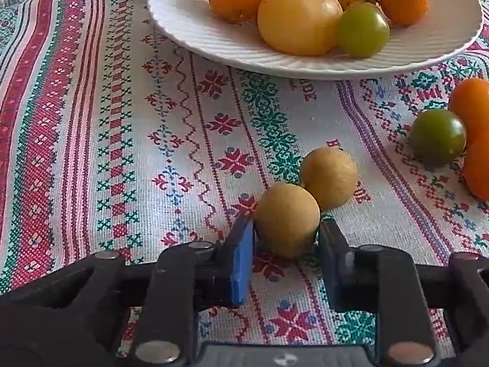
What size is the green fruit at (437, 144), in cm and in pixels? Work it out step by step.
True size: about 2.7 cm
Edge pixels: (437, 108), (437, 166)
Apparent size = 166 - 108 = 58 px
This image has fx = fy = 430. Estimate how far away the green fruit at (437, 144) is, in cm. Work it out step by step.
Depth = focal length * true size / apparent size = 430 * 2.7 / 58 = 20.0 cm
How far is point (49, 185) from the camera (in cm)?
17.5
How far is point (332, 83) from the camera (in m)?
0.237
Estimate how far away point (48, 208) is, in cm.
16.7
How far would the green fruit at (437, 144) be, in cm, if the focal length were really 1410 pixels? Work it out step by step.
Depth = focal length * true size / apparent size = 1410 * 2.7 / 58 = 65.6 cm
